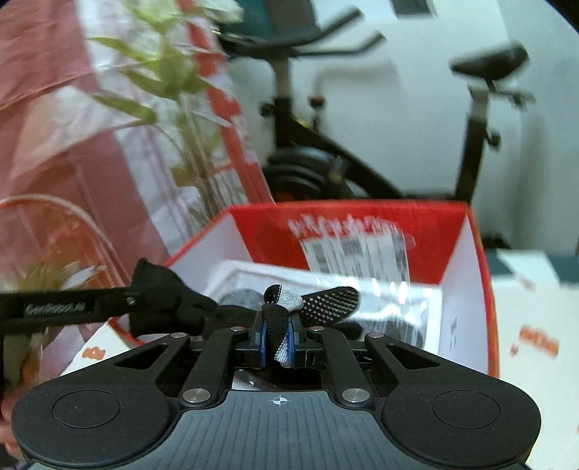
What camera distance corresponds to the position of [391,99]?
78.6 centimetres

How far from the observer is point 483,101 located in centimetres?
45.0

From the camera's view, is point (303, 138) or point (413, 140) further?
point (413, 140)

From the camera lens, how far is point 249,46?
1.590 ft

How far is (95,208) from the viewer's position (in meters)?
0.399

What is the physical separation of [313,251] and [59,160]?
436 mm

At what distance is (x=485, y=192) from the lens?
795mm

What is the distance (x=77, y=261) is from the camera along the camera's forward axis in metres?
0.375

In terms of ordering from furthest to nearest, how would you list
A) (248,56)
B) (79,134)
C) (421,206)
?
(248,56)
(79,134)
(421,206)

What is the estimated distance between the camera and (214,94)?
0.596 m

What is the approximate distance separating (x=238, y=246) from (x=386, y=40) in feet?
2.926

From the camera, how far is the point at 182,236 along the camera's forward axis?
587 mm

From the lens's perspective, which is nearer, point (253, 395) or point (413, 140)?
point (253, 395)

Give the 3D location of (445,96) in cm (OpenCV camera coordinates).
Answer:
(57.5, -53.3, 68.0)

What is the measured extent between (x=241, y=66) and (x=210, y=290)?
3.328 ft

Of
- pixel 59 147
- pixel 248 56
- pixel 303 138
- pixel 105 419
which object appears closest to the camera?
pixel 105 419

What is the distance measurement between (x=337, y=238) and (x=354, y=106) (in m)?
0.803

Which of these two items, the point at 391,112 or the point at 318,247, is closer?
the point at 318,247

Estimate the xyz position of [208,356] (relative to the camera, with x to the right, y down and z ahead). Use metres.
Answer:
(-0.023, 0.034, 0.082)

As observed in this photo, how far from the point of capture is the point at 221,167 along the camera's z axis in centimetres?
65.5

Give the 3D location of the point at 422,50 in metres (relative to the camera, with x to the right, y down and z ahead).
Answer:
(0.488, -0.684, 0.622)

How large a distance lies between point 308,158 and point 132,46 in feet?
1.935

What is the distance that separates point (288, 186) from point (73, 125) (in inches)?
26.37
